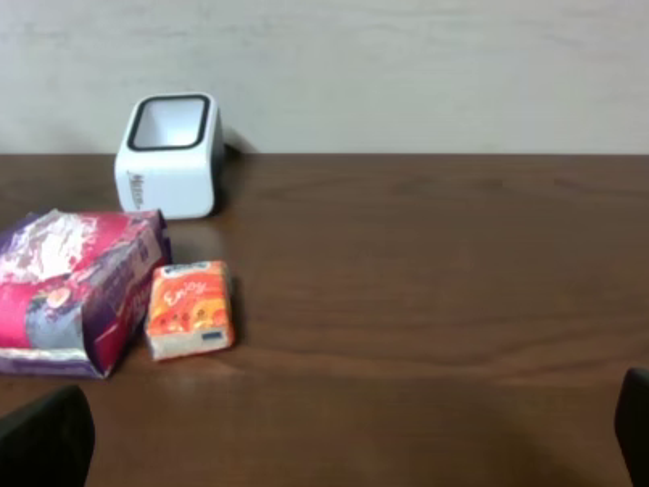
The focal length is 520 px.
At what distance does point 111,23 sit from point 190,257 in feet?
0.967

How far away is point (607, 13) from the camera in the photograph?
0.497 metres

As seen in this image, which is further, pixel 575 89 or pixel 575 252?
pixel 575 89

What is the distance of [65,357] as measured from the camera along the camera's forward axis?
313 millimetres

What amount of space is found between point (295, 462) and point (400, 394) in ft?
0.238

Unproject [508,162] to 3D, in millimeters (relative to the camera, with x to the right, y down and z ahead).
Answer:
(203, -90, 569)

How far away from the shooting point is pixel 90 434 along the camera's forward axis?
9.7 cm

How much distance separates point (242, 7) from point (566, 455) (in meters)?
0.489

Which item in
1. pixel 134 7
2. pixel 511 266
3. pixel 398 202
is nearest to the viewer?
pixel 511 266

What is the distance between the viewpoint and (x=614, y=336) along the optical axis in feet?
1.100

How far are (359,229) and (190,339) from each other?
0.635 feet

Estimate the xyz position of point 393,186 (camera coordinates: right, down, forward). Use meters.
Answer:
(0.071, -0.059, 0.534)

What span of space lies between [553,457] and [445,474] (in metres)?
0.057

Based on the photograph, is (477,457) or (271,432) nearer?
(477,457)

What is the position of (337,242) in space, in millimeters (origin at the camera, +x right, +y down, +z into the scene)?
(11, -1, 450)

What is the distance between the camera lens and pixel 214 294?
0.346 m

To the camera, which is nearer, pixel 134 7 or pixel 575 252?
pixel 575 252

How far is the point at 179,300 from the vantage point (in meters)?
0.344

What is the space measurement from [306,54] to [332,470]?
0.426 m

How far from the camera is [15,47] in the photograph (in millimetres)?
589

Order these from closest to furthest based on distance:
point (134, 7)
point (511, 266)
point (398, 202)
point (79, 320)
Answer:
1. point (79, 320)
2. point (511, 266)
3. point (398, 202)
4. point (134, 7)

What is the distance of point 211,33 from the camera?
21.74 inches

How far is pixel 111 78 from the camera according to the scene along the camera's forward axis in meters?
0.594
